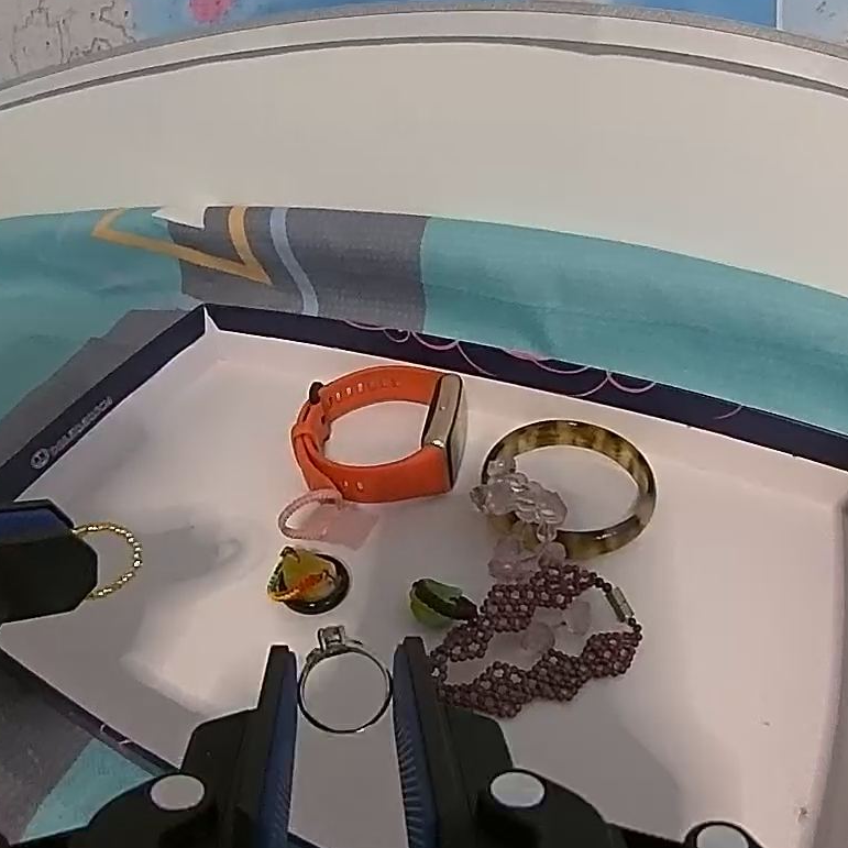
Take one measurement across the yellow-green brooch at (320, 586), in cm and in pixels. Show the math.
True span ≈ 2.4 cm
Edges: (273, 570), (346, 595)
Span in the image = √((346 - 273)² + (595 - 570)²) = 77 px
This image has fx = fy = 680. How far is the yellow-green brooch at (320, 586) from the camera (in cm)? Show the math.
Depth = focal length × true span / span in the image = 680 × 2.4 / 77 = 21.2 cm
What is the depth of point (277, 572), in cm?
21.6
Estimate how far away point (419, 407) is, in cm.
27.0
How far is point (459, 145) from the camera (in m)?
0.29
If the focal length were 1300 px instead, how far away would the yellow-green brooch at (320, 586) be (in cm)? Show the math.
Depth = focal length × true span / span in the image = 1300 × 2.4 / 77 = 40.5 cm
